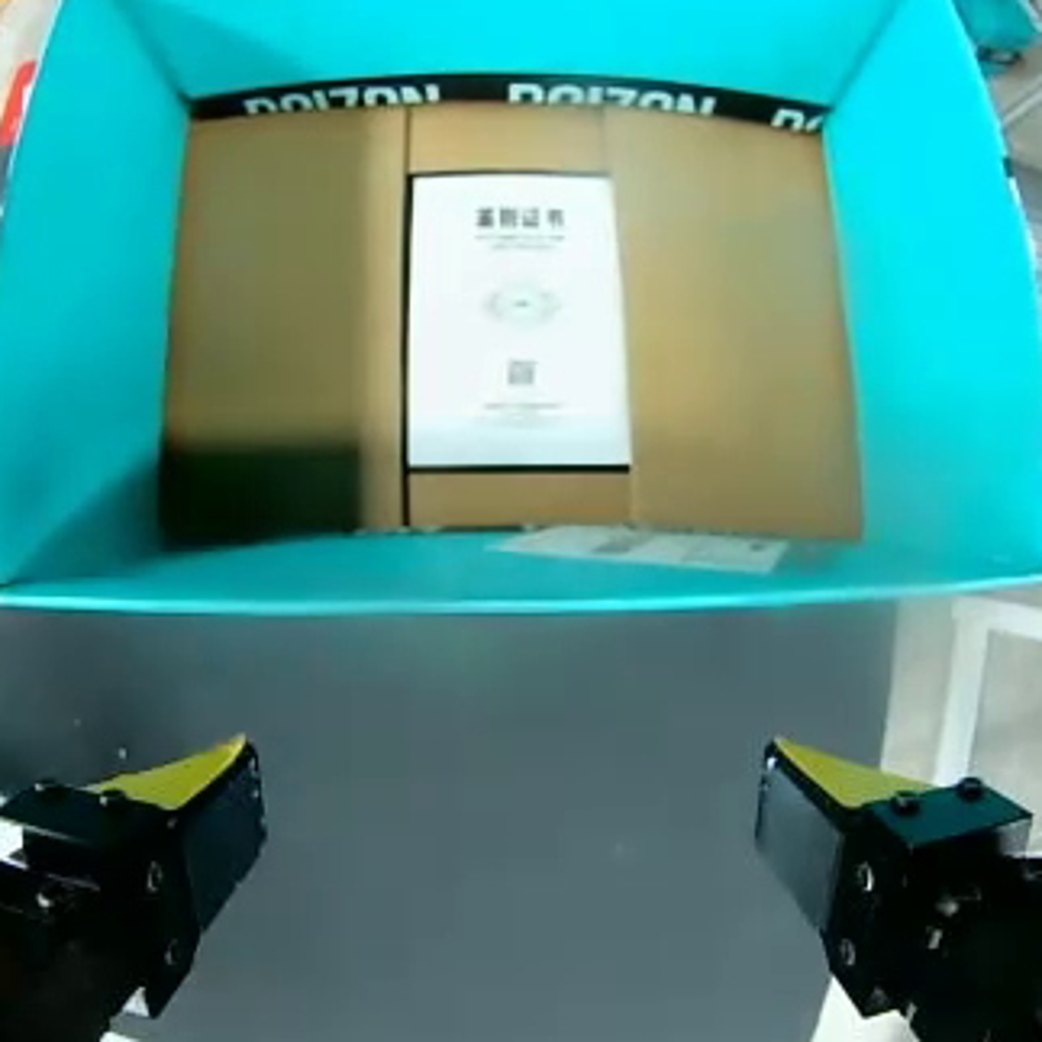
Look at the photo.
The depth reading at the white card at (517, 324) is 13.6in.
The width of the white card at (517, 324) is 4.5in.
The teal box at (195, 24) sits 9.7in from the camera.
